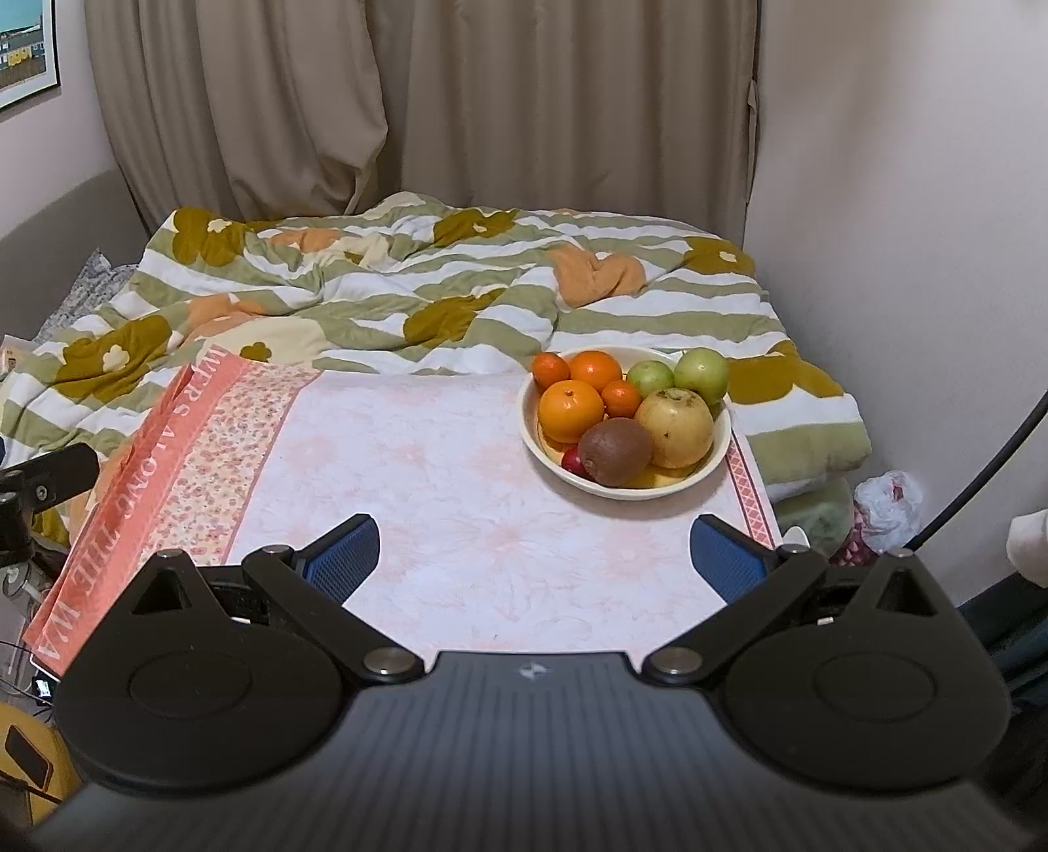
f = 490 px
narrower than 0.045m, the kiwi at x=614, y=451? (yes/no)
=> no
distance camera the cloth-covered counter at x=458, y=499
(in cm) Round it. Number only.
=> 41
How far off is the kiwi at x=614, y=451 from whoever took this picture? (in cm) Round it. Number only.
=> 37
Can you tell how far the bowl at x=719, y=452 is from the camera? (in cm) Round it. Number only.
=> 40
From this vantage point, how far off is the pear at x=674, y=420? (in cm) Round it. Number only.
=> 40
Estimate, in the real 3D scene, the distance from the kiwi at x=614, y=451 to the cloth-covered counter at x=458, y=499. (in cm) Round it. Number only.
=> 14
